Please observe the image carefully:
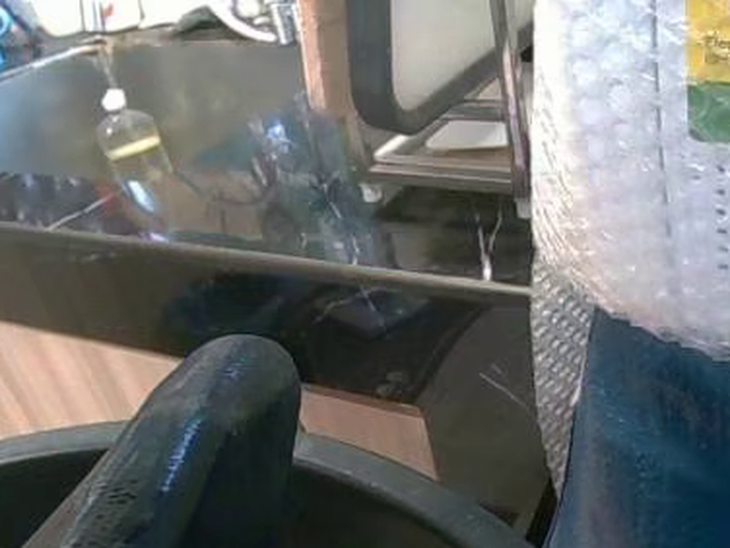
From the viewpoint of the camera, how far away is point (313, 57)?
14.69 inches

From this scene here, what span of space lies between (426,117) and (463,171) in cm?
8.1

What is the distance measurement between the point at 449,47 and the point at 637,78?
0.718 ft

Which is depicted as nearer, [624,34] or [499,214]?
[624,34]

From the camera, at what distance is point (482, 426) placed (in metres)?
0.43

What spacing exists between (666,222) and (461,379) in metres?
0.25

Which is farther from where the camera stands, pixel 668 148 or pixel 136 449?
pixel 668 148

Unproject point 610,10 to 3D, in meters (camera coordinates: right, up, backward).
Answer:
(0.049, 0.053, -0.153)

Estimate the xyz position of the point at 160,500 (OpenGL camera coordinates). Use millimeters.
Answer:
(-17, -19, -67)

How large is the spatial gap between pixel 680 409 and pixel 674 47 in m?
0.12

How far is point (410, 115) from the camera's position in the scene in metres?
0.36

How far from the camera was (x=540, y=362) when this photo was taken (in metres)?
0.34

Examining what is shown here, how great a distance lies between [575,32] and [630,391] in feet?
0.43

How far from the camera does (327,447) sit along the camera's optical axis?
6.44 inches

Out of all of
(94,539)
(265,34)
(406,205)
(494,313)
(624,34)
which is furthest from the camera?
(265,34)

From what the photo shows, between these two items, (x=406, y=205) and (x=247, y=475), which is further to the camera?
(x=406, y=205)

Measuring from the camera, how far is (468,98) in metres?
0.40

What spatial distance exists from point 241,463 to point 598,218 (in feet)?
0.46

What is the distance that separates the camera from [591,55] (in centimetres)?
16.3

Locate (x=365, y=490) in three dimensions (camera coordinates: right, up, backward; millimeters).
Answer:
(0, -43, -155)

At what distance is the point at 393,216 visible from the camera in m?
0.47

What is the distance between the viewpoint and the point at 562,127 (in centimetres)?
18.5

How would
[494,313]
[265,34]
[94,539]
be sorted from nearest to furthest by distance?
[94,539], [494,313], [265,34]
